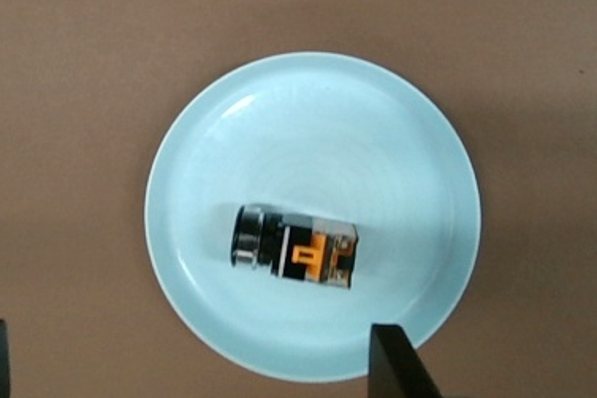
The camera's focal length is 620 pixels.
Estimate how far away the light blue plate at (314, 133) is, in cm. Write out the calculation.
Real span ≈ 18.6 cm
Opposite edges: (165, 294), (456, 137)
Span in the image = sqrt((456 - 165)^2 + (294 - 137)^2) = 331 px
Depth = focal length * real span / span in the image = 620 * 18.6 / 331 = 34.8 cm
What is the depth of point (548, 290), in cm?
34.9
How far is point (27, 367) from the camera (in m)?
0.385
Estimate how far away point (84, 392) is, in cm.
38.2
